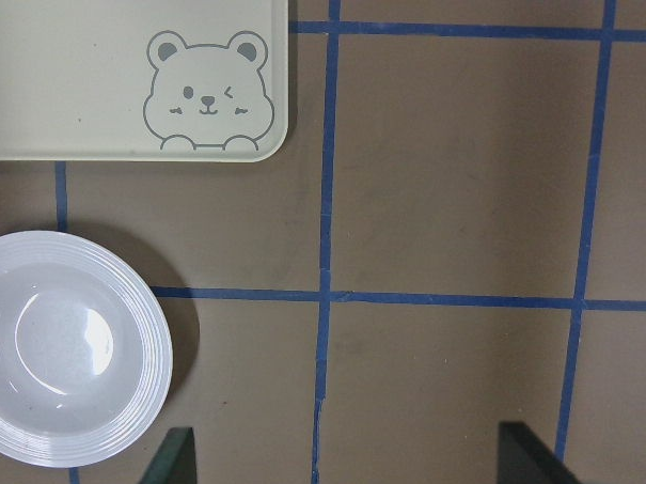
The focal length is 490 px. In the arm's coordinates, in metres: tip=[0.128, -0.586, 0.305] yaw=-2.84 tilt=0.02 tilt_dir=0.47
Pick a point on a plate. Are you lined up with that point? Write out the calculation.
Plate: at (67, 341)
Spot straight below the gripper: (328, 286)
Offset right in the picture ≈ -0.251 m
Offset up in the picture ≈ -0.050 m
Picture right, in the arm's axes = (cos(yaw), sin(yaw)) = (cos(-2.84), sin(-2.84)) = (-0.955, -0.297)
Picture up, in the arm's axes = (-sin(yaw), cos(yaw)) = (0.297, -0.955)
Move = offset right × picture right + offset up × picture up = -0.251 × (-0.955, -0.297) + (-0.050) × (0.297, -0.955) = (0.225, 0.122) m
New position = tip + move = (0.128, -0.586) + (0.225, 0.122) = (0.353, -0.464) m
Length of the move = √(0.225² + 0.122²) = 0.256 m
Lined up (within 0.02 m)? 0.256 ≥ 0.02, so no
